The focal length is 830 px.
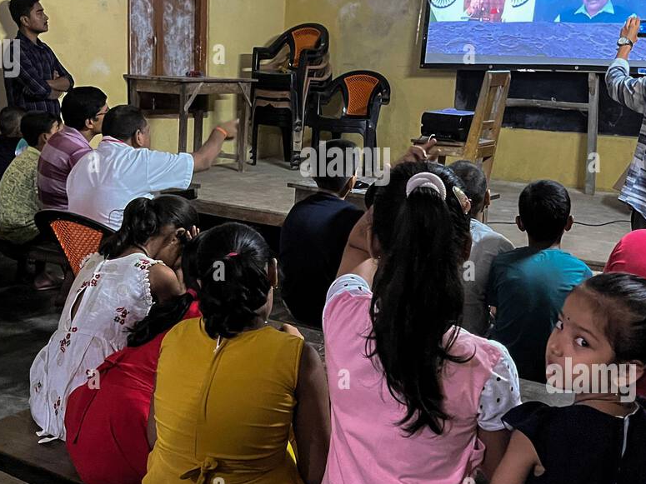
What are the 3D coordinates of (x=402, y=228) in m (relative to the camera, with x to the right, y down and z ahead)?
(0.13, -0.02, 1.40)

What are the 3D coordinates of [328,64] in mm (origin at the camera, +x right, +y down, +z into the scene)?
(43, -1530, 7049)

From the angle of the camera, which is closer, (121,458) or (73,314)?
(121,458)

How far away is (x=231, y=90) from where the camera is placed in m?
6.18

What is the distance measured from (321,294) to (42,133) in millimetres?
2155

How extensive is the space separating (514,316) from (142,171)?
6.20ft

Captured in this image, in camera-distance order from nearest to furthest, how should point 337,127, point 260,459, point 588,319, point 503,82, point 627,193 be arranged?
point 588,319 → point 260,459 → point 627,193 → point 503,82 → point 337,127

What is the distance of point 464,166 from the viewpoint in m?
2.69

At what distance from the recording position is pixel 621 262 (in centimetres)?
216

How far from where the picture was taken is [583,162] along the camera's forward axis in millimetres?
6065

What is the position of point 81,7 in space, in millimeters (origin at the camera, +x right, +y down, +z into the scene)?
(-1776, -1721, 6036)

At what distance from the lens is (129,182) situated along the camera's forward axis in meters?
3.47

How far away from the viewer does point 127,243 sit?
7.35 ft

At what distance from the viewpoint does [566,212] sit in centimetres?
222

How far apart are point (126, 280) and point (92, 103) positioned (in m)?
1.99

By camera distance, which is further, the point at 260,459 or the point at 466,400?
the point at 260,459

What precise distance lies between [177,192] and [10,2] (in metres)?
2.31

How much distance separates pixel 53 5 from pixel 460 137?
10.1 ft

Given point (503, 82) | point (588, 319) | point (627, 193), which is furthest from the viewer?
point (503, 82)

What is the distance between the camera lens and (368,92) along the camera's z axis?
21.9 feet

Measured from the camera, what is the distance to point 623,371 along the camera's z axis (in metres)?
1.32

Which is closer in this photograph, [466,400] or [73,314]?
[466,400]

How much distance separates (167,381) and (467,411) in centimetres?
60
